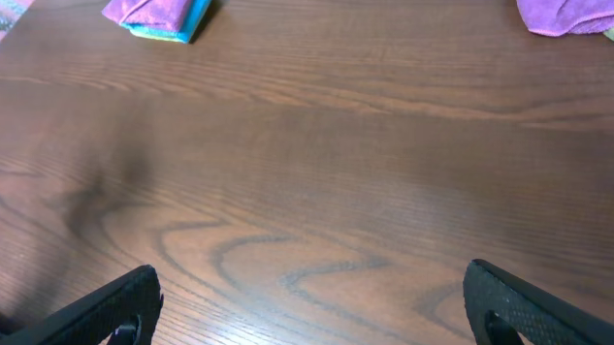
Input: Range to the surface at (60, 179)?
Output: 50.0 cm.
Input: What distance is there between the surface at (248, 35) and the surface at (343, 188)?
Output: 32.6 cm.
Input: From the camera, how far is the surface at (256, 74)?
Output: 48.4 cm.
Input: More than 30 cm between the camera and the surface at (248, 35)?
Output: Yes.
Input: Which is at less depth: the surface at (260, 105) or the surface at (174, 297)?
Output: The surface at (174, 297).
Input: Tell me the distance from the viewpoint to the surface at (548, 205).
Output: 30.7 cm.
